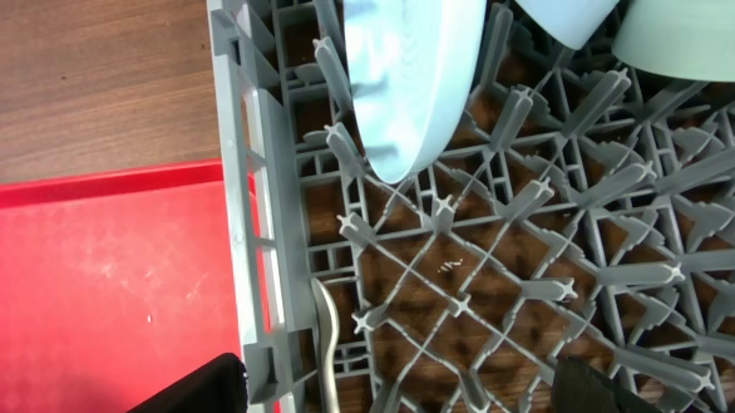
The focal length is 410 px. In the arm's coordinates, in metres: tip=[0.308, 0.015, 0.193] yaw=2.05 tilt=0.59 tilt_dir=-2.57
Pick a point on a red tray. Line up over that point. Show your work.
Red tray: at (118, 313)
Spot straight below the gripper: (415, 318)
Error right in the picture ≈ -0.231 m
Error up in the picture ≈ 0.000 m
Picture right, in the arm's axes = (cos(yaw), sin(yaw)) = (cos(2.05), sin(2.05)) = (-0.461, 0.887)
Picture up, in the arm's axes = (-sin(yaw), cos(yaw)) = (-0.887, -0.461)
Move = error right × picture right + error up × picture up = -0.231 × (-0.461, 0.887) + 0.000 × (-0.887, -0.461) = (0.106, -0.205) m
Goal = tip + move = (0.308, 0.015) + (0.106, -0.205) = (0.414, -0.190) m
Length of the move = √(0.106² + (-0.205)²) = 0.231 m
Lined up before the move (within 0.02 m)? 0.231 ≥ 0.02, so no
